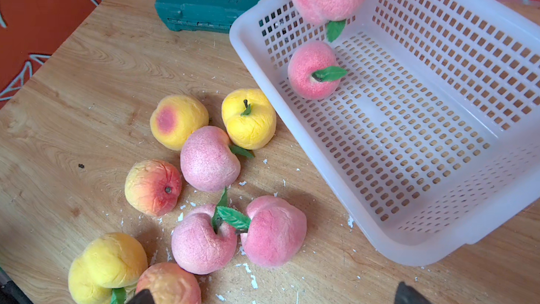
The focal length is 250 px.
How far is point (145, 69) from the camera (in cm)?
49.7
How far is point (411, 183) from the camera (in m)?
0.31
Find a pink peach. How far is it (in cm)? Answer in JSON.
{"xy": [203, 248], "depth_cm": 26.5}
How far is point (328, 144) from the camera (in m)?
0.36
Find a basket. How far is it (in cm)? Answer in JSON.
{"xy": [468, 110], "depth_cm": 33.4}
